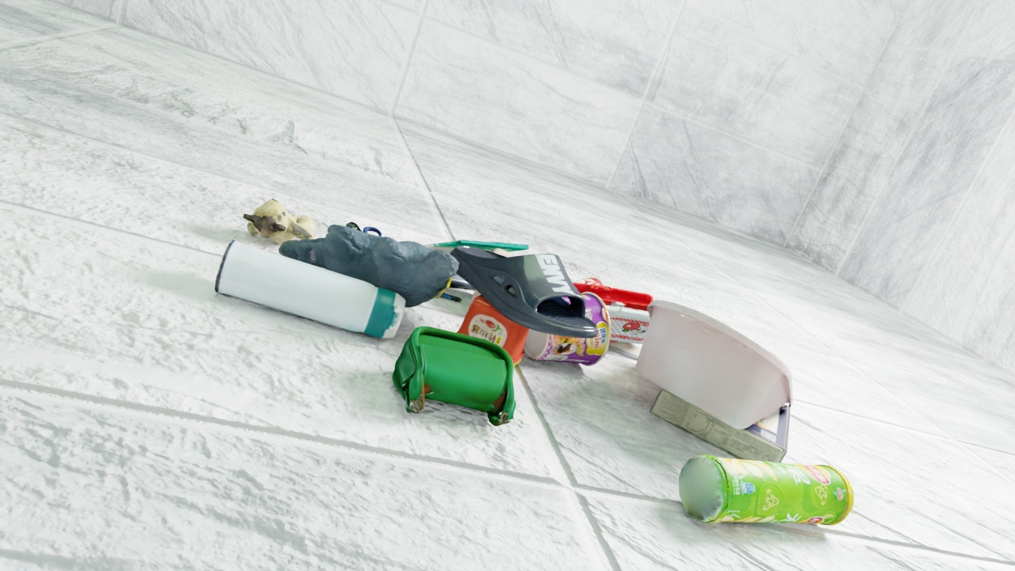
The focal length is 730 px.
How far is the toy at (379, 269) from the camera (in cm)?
98.7
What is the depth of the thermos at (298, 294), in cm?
90.2
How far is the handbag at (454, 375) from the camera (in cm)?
82.1
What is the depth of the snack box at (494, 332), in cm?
98.7
